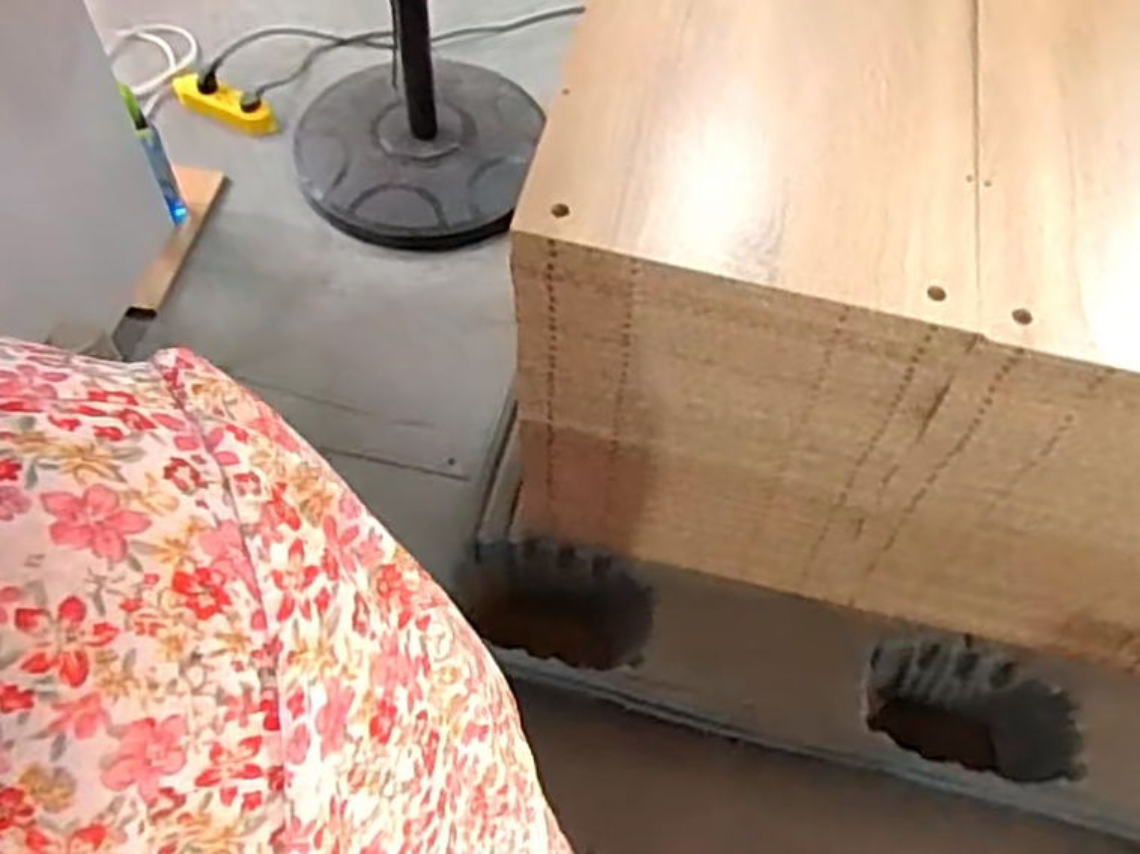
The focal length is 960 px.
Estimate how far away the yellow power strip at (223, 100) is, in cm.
159.0
